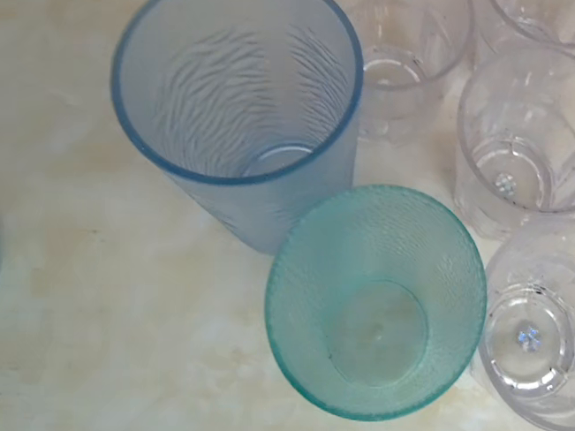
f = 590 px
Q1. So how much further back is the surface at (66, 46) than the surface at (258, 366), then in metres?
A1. 0.064

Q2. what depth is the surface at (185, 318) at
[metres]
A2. 0.345

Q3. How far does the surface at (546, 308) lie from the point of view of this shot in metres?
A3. 0.316

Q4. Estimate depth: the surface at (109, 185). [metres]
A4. 0.370

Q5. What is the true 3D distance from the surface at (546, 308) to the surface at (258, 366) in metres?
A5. 0.154

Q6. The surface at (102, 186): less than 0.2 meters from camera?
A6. no

